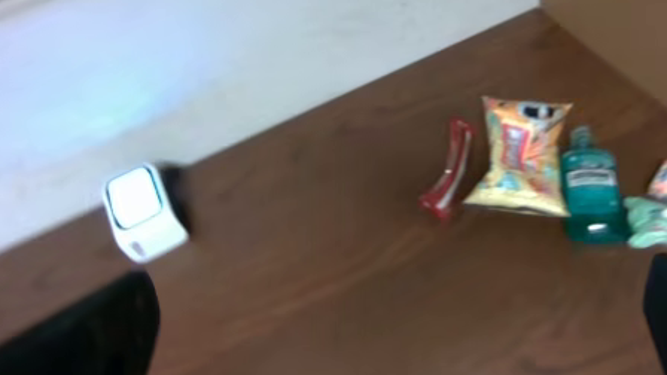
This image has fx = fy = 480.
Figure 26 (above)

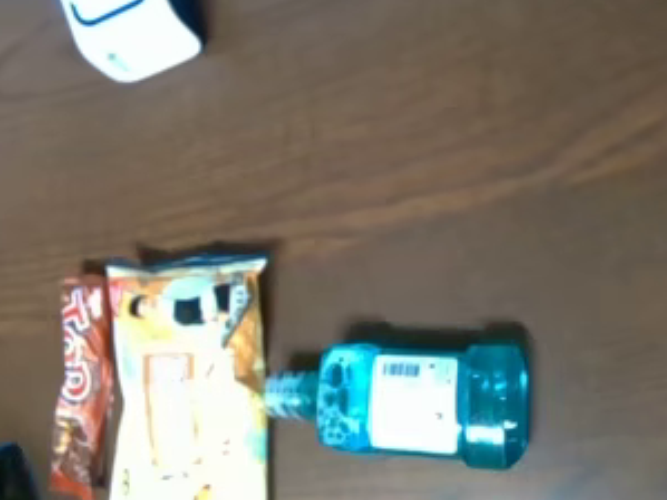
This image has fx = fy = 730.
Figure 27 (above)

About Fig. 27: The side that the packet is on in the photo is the left.
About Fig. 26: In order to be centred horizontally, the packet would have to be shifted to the left.
